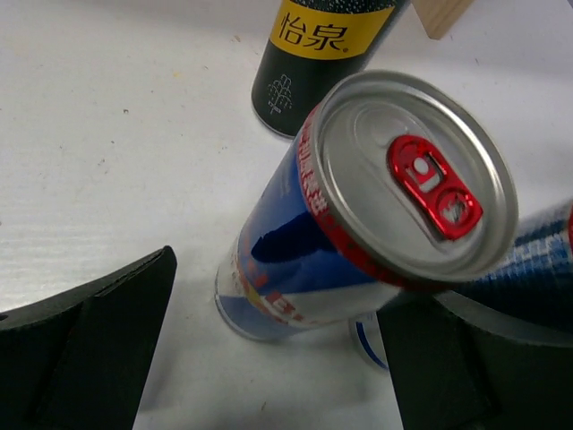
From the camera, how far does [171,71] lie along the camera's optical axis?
227mm

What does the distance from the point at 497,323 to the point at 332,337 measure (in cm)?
12.7

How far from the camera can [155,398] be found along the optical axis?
0.508ft

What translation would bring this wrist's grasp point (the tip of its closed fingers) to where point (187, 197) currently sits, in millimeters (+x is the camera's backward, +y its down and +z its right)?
(-48, -29, -49)

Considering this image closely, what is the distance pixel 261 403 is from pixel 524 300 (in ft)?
0.40

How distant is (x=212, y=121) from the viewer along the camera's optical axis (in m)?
0.22

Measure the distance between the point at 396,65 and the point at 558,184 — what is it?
0.616ft

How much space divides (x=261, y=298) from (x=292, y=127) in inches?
5.34

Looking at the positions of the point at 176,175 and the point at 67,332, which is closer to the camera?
the point at 67,332

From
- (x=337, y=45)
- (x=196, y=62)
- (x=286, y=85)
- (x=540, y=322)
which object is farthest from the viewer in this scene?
(x=196, y=62)

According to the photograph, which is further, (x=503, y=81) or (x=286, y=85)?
(x=503, y=81)

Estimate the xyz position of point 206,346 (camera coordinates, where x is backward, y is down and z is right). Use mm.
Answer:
(-170, 63, -38)

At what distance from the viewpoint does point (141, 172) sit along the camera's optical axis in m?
0.19

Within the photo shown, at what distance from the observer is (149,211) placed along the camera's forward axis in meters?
0.19

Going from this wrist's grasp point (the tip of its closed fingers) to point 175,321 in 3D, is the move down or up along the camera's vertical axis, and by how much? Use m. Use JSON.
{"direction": "down", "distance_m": 0.033}

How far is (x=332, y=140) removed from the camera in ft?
0.24

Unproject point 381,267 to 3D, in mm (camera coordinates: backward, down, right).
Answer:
(-69, 10, 19)

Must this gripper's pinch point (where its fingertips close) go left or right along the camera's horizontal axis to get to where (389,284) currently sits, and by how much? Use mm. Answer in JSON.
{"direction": "right", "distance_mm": 28}

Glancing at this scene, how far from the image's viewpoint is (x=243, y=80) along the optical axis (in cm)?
24.4

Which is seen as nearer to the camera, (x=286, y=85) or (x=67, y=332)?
(x=67, y=332)

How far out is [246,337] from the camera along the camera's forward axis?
176mm

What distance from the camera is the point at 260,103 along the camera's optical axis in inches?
8.72

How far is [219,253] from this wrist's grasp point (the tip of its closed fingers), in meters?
0.05

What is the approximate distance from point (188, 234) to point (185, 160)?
0.150ft

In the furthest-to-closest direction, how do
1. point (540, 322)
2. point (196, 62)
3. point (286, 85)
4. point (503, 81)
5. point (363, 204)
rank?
point (503, 81), point (196, 62), point (286, 85), point (540, 322), point (363, 204)

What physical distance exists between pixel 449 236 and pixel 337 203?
0.080 ft

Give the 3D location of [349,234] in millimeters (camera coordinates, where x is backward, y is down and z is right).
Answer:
(-68, 3, 12)
